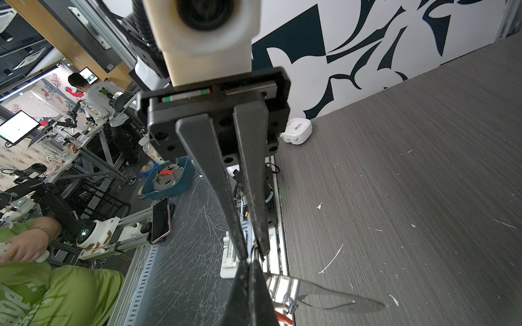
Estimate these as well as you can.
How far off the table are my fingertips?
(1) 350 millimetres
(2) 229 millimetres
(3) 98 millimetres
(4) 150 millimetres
1
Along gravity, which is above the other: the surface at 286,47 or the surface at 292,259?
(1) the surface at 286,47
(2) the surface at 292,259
1
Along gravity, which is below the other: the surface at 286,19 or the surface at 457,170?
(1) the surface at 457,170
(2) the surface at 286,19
1
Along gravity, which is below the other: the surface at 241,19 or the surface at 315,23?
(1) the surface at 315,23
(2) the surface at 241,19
1
